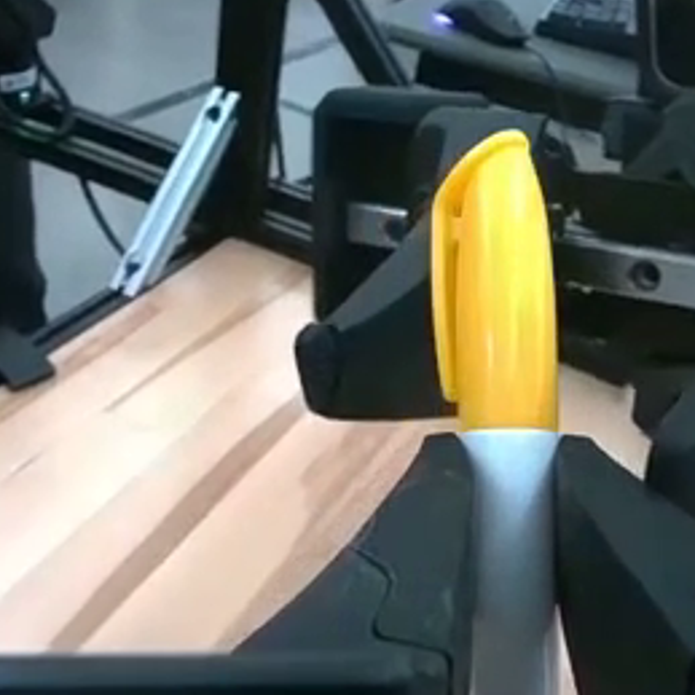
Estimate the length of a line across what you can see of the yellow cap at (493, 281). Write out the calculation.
Actual size ≈ 1.6 cm
Edges: (433, 285), (554, 279)
Apparent size = √((554 − 433)² + (285 − 279)²) = 121 px
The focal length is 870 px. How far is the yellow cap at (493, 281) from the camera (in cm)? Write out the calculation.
Depth = focal length × actual size / apparent size = 870 × 1.6 / 121 = 11.5 cm
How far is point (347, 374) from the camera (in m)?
0.154
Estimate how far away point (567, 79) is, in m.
0.932
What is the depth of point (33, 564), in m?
0.371
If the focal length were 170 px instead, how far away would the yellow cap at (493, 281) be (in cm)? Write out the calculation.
Depth = focal length × actual size / apparent size = 170 × 1.6 / 121 = 2.2 cm
